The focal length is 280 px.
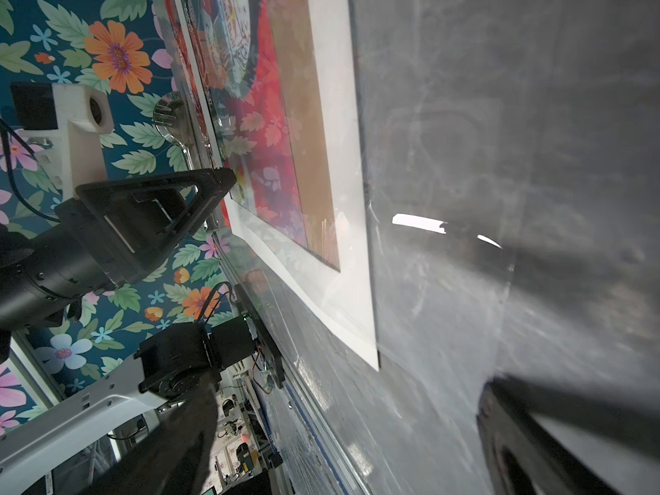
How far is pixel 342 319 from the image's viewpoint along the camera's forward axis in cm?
17.0

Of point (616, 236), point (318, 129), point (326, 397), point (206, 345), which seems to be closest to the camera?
point (616, 236)

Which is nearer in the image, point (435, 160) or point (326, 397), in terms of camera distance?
point (435, 160)

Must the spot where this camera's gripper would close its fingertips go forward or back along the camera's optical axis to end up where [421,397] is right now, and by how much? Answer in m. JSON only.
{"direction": "forward", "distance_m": 0.032}

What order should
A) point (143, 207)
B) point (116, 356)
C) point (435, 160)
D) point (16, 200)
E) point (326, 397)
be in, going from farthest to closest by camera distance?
point (116, 356) → point (16, 200) → point (326, 397) → point (143, 207) → point (435, 160)

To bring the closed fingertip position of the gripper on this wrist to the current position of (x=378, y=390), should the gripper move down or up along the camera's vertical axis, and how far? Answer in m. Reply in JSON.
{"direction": "down", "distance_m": 0.030}

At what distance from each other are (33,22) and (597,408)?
2.474ft

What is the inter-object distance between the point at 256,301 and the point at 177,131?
29.2cm

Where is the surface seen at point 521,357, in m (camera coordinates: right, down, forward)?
(0.055, 0.030, 0.077)

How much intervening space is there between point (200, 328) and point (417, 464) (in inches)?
14.81

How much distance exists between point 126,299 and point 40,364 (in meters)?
0.18

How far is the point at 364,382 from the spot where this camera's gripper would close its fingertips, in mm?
88

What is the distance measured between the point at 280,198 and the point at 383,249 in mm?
108

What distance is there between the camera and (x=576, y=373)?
0.216 ft

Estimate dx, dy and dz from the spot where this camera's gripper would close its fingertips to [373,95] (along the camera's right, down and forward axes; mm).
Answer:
(11, -98, 1)

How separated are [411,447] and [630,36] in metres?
0.17

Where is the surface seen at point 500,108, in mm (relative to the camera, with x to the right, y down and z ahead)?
(40, -31, 63)

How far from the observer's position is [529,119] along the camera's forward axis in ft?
0.19

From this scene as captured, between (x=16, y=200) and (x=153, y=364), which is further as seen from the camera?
(x=16, y=200)

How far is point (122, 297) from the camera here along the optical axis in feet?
2.15

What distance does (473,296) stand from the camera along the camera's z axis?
8.5 cm

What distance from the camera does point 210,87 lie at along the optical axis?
0.946 ft

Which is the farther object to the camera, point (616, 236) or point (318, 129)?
point (318, 129)

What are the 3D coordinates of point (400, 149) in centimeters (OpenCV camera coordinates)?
(2.4, -3.2, 9.3)

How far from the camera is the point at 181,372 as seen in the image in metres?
0.37

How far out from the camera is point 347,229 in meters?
0.14

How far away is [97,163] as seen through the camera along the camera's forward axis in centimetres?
23.2
